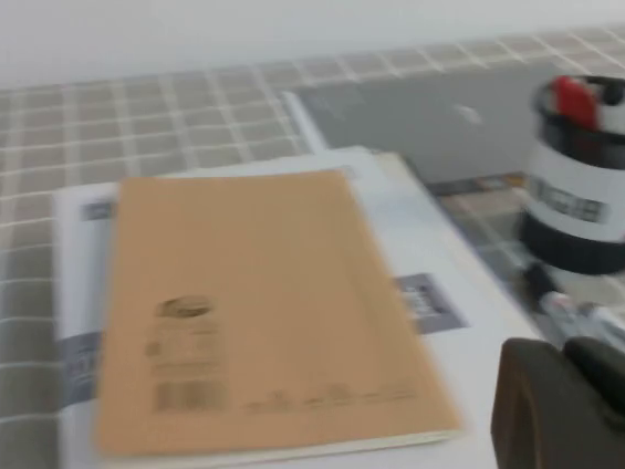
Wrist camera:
Q: How far from the holder located at column 586, row 199 is the red cap located at column 575, row 97?
A. 0.13 m
B. 0.06 m
A: B
Q: Tell me how far it is between the point at column 394, row 318 and the point at column 522, row 84.
A. 0.45 m
B. 0.73 m
A: A
Q: From this vantage point, how far off is the holder located at column 586, row 199?
A. 0.42 m
B. 0.28 m
A: A
Q: is the red cap located at column 575, row 97 behind the point at column 394, row 318 depth-wise
A. Yes
B. No
A: A
Q: From the camera, how far is the point at column 154, row 91?
A. 0.44 m
B. 0.69 m
A: B
Q: Depth to the point at column 568, row 455, please.
A. 0.08 m
B. 0.16 m
C. 0.72 m
D. 0.34 m
A: A
Q: Give the range difference of the point at column 522, row 84 relative to the point at column 198, row 141.
A. 0.17 m
B. 0.02 m
C. 0.05 m
D. 0.09 m
A: D
Q: I need to know which of the point at column 96, row 189 and the point at column 217, row 372 is farther from the camera.
A. the point at column 96, row 189
B. the point at column 217, row 372
A: A
